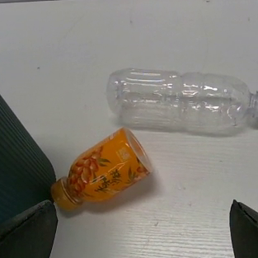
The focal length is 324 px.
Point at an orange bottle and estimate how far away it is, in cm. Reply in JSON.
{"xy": [103, 173], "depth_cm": 35.0}
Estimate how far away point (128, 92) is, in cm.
41.1
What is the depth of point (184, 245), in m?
0.370
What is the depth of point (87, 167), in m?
0.355
